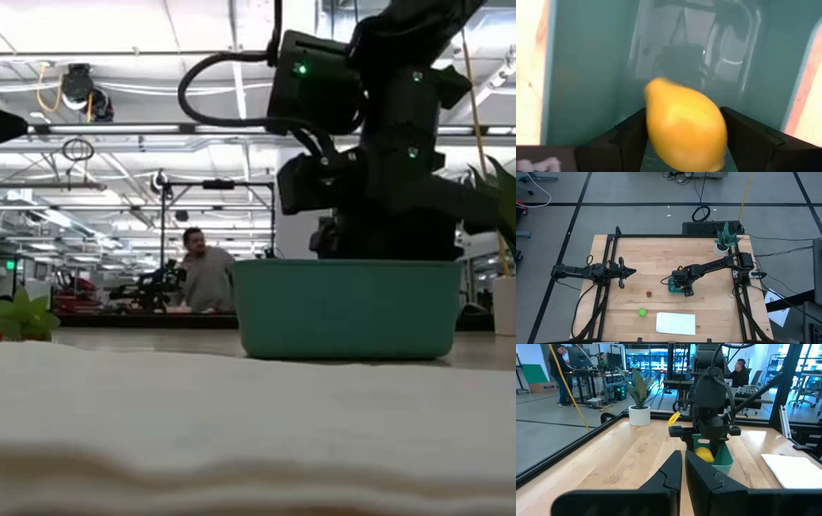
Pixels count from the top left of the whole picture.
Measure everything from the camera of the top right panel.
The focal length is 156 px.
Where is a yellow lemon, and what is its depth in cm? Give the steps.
Pixel: (686, 129)
Edge pixels: (646, 124), (725, 124)
Span in the image = 725 - 646 = 79 px
Physical span ≈ 4.4 cm
Distance from the camera = focal length · physical span / span in the image = 156 · 4.4 / 79 = 8.7 cm
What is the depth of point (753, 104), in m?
0.106
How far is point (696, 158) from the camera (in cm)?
8.4
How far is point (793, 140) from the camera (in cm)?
6.0
